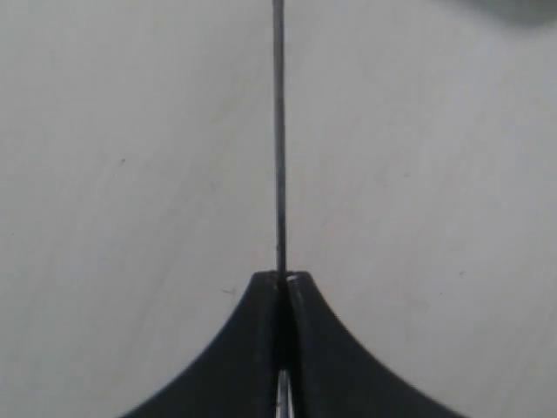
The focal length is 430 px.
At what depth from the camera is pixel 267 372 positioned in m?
0.071

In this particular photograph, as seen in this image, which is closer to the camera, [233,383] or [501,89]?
[233,383]

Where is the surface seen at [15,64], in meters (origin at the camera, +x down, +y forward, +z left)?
(-0.082, 0.284, 0.172)

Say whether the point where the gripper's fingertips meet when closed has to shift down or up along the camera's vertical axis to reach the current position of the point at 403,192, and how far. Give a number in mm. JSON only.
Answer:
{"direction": "up", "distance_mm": 30}

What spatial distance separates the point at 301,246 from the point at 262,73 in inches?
4.25

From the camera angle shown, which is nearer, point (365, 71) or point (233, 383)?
point (233, 383)

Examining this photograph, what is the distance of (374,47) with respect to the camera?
24.7cm

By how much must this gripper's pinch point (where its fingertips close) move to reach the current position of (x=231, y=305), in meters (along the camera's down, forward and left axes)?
(0.042, 0.154, 0.031)

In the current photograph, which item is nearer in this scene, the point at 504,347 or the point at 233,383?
the point at 233,383

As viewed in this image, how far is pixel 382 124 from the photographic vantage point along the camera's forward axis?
25.0cm

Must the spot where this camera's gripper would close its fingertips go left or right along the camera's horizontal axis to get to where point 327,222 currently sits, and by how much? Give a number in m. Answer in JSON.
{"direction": "right", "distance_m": 0.029}

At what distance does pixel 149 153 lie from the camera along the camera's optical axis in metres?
0.274

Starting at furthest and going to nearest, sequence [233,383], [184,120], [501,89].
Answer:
[184,120] > [501,89] > [233,383]

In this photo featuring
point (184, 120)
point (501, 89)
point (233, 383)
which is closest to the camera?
point (233, 383)

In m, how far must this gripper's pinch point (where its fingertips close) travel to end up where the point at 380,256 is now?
0.150

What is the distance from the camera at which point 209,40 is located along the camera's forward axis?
0.262 m

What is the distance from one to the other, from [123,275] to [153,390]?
3.12 inches

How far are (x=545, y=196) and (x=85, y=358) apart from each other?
304 millimetres

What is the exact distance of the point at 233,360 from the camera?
7.4cm

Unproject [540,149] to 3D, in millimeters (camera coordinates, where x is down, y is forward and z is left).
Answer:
(-22, 238, -145)

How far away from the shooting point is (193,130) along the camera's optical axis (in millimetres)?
268

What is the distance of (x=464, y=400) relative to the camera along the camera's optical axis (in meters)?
0.256

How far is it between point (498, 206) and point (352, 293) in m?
0.097

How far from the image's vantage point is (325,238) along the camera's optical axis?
0.856 ft

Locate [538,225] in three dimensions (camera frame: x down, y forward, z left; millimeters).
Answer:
(20, 241, -146)

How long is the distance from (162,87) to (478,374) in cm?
25.7

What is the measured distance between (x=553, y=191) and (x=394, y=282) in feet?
0.329
